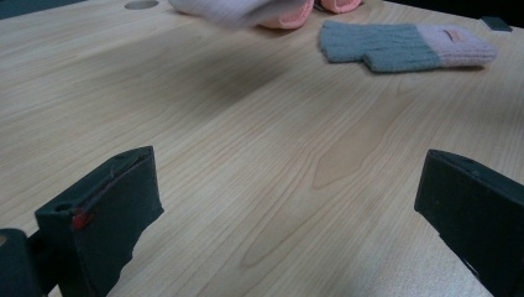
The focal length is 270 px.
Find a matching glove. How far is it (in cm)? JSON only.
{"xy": [401, 47], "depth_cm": 26.3}
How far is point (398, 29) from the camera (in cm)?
29.5
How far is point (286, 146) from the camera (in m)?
0.179
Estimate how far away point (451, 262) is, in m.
0.122
